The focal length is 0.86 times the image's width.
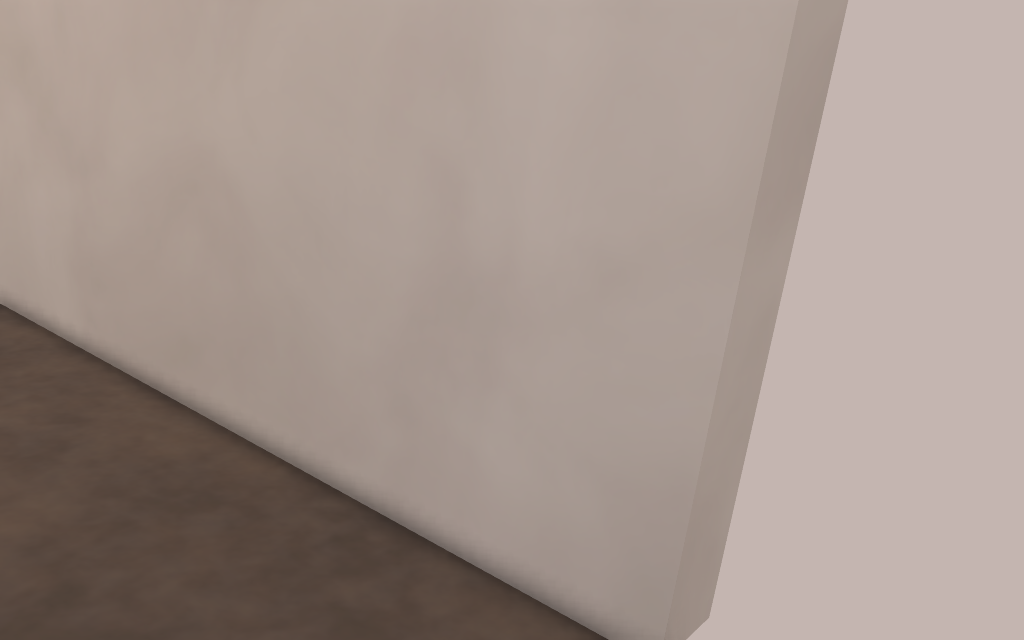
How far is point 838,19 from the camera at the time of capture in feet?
2.582

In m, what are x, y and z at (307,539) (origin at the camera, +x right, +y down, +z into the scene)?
(-0.236, 0.253, 1.016)

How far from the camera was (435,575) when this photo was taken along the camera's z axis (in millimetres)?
981

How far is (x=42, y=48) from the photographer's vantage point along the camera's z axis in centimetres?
142.1

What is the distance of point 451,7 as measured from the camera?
91.3cm

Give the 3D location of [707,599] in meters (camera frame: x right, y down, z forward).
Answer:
(0.211, 0.301, 0.950)

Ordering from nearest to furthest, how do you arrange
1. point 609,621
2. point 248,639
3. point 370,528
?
point 248,639 < point 609,621 < point 370,528

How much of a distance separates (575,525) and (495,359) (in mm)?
193

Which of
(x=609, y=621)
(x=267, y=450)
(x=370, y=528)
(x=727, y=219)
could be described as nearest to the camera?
(x=727, y=219)

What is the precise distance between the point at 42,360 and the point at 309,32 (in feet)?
2.468

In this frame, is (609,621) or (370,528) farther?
(370,528)

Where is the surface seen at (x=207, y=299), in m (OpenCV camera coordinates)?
(-0.431, -0.029, 1.248)

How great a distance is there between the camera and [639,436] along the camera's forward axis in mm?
852

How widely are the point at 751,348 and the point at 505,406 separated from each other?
267 mm

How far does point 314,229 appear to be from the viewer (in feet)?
3.579

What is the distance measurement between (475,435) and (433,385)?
78 millimetres

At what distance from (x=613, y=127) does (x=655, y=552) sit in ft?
1.347

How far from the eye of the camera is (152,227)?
130.6cm

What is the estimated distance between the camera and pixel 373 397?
107.1 cm

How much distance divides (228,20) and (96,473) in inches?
23.46

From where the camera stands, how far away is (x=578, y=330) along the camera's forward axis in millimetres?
877

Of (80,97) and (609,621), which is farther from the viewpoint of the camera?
(80,97)
